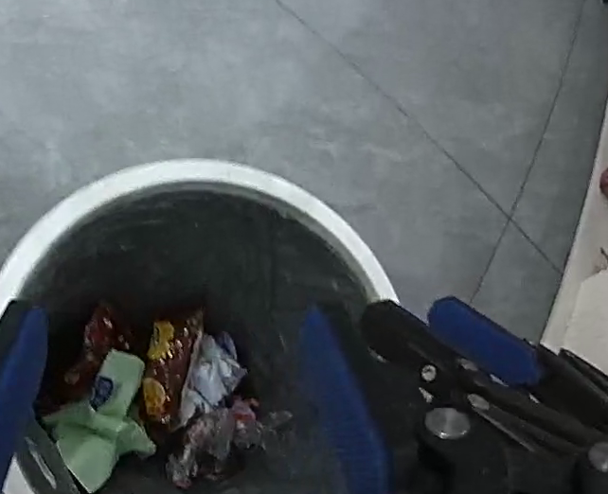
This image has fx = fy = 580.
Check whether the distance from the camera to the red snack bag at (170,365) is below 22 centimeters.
No.
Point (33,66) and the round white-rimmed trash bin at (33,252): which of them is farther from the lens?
point (33,66)
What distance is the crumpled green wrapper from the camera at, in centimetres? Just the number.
37.9
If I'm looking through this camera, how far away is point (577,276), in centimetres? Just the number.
61.3
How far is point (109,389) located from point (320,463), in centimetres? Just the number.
15.3
